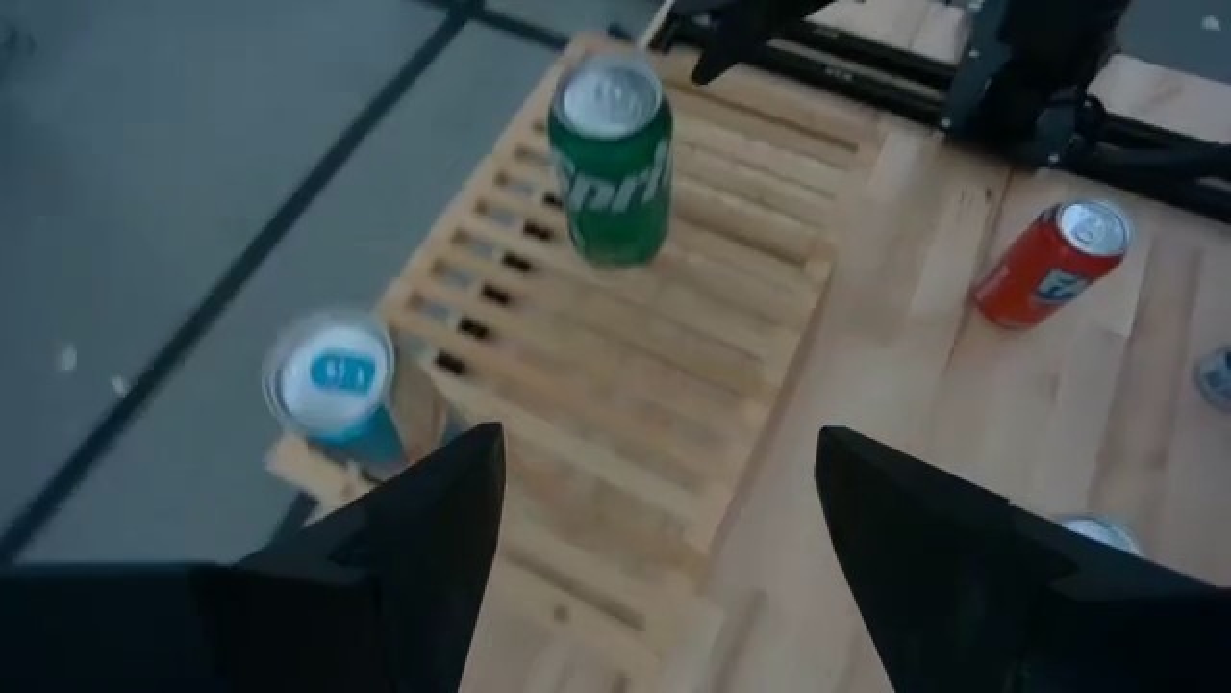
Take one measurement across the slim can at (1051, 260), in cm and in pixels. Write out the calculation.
Real span ≈ 6.5 cm
Endpoints: (1027, 228), (1077, 295)
Span in pixels = √((1077 - 1027)² + (295 - 228)²) = 84 px
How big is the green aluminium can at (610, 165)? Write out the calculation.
Real span ≈ 12.5 cm
Endpoints: (610, 54), (610, 266)
Span in pixels = 266 - 54 = 212 px
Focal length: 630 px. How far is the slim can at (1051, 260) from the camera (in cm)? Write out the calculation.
Depth = focal length × real span / span in pixels = 630 × 6.5 / 84 = 48.8 cm
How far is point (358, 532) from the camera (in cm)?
6.6
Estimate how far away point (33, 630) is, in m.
0.036
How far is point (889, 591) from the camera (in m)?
0.086
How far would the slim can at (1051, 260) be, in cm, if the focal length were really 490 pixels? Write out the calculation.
Depth = focal length × real span / span in pixels = 490 × 6.5 / 84 = 37.9 cm
